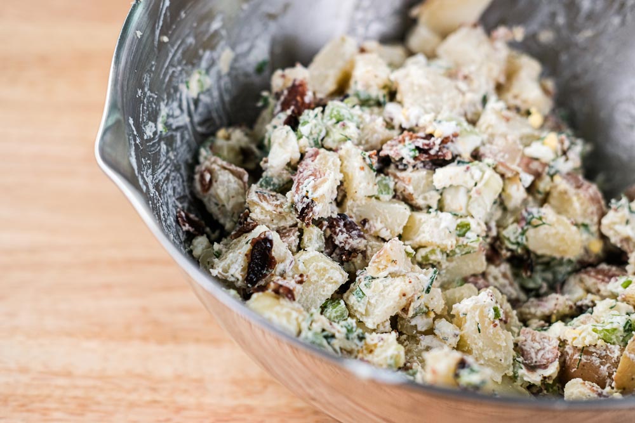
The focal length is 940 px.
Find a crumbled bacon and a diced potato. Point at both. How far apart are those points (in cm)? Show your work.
Crumbled bacon: at (418, 151), depth ≈ 32.8 cm
Diced potato: at (485, 333), depth ≈ 29.8 cm
Difference in the image plane ≈ 6.2 cm
Depth difference = 32.8 - 29.8 = 3.0 cm
Straight-line distance = √(difference in the image plane² + depth difference²) = √(6.2² + 3.0²) = 6.9 cm
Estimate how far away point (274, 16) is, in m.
0.38
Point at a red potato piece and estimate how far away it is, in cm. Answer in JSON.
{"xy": [590, 363], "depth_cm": 30.0}
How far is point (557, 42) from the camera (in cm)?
41.3
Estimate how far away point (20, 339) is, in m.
0.35
